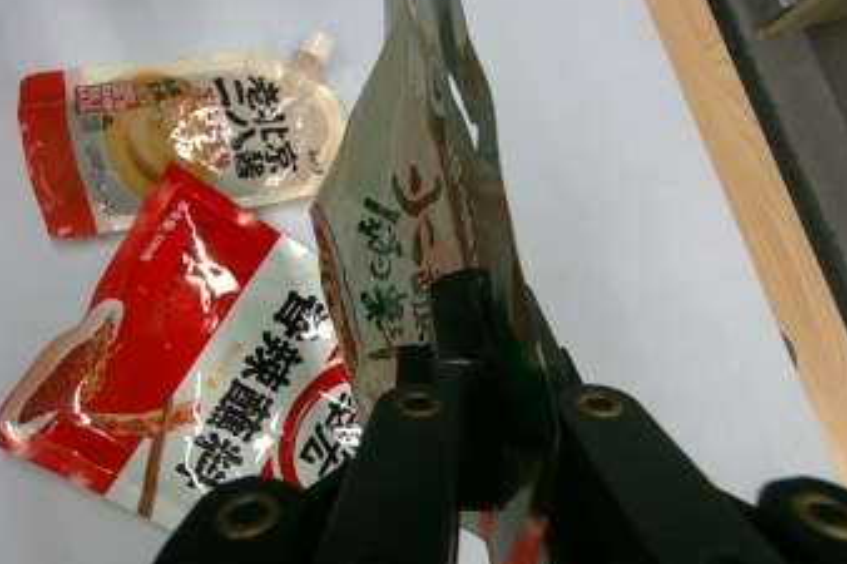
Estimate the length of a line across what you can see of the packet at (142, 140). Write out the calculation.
Actual size ≈ 16.2 cm
Edge pixels: (28, 160), (342, 106)
Size in pixels = sqrt((342 - 28)^2 + (160 - 106)^2) = 319 px
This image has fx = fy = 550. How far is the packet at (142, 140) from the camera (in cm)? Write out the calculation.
Depth = focal length * actual size / size in pixels = 550 * 16.2 / 319 = 27.9 cm
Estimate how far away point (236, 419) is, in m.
0.275
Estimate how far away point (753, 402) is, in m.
0.376
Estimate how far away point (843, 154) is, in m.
1.314
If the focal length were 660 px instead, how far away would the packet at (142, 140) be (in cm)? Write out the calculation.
Depth = focal length * actual size / size in pixels = 660 * 16.2 / 319 = 33.5 cm
